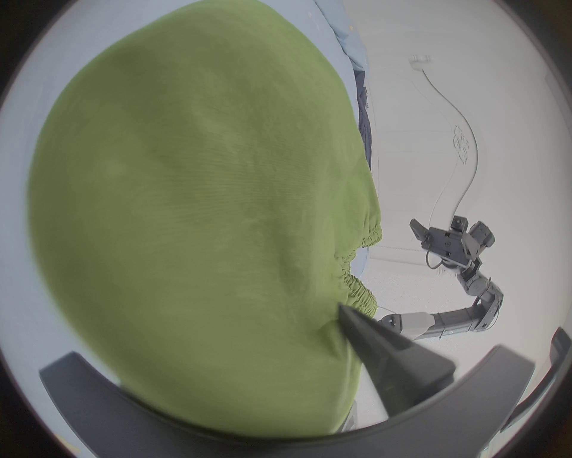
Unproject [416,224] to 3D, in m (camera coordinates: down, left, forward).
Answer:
(-0.009, -0.244, 0.235)

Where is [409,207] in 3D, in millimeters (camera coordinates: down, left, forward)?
(-121, -667, 694)

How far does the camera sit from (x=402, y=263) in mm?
729

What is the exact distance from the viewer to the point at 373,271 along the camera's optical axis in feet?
2.673

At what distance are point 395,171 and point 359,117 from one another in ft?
1.513

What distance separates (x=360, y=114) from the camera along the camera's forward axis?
0.434 meters

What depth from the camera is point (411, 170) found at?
66.6 cm

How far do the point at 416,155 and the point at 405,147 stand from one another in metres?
0.081

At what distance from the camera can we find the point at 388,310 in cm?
76.5

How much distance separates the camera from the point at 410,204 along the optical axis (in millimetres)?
690

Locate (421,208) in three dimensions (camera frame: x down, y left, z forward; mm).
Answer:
(-113, -727, 655)

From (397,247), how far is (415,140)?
61.7cm

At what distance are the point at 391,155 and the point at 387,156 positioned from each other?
27 millimetres

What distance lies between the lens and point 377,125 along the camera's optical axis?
29.12 inches

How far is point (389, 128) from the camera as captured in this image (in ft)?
2.297

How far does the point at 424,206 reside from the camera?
0.646 metres
